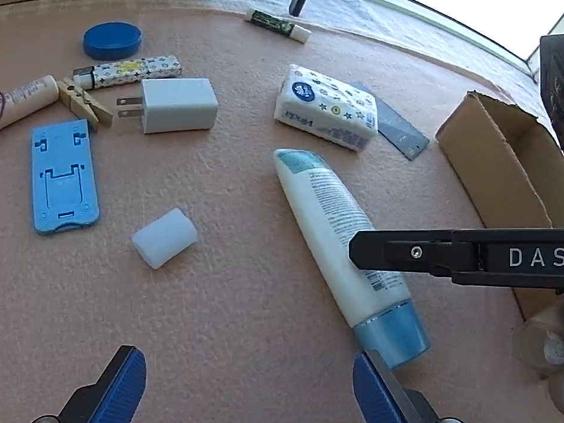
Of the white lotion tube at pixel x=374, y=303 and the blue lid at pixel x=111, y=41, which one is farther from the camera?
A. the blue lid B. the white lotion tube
A.
